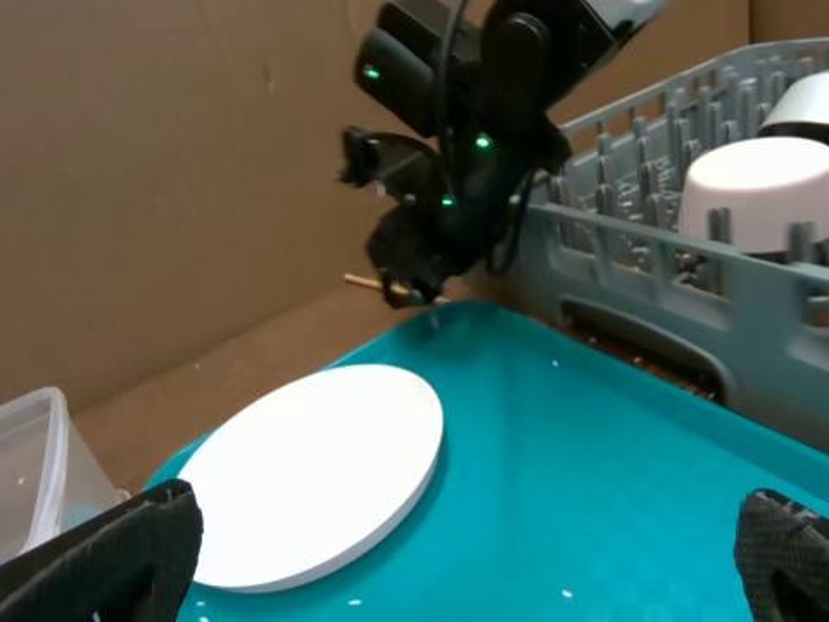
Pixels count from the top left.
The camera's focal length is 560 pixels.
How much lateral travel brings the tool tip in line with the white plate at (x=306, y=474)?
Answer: 0.108m left
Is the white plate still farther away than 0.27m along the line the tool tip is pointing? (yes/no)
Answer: no
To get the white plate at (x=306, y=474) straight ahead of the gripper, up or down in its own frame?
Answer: down
